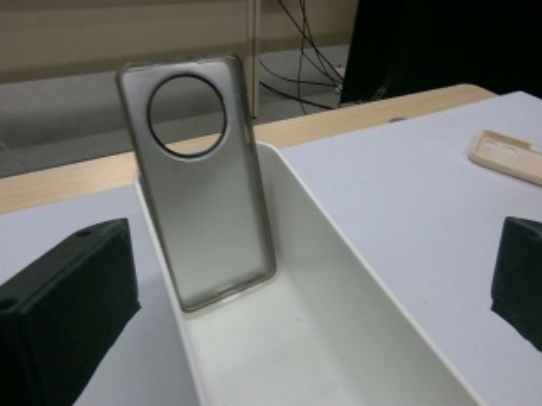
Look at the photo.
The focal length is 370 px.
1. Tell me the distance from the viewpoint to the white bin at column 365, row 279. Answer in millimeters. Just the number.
183
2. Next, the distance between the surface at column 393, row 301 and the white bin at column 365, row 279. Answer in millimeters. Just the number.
21
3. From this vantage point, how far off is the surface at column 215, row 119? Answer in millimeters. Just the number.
1894
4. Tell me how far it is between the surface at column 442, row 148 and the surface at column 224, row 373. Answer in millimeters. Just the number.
379
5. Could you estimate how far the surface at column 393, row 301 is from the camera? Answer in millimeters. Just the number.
165
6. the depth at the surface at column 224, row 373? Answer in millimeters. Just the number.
231
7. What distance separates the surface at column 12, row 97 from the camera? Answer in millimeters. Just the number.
2005
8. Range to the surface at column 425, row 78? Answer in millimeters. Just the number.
1428
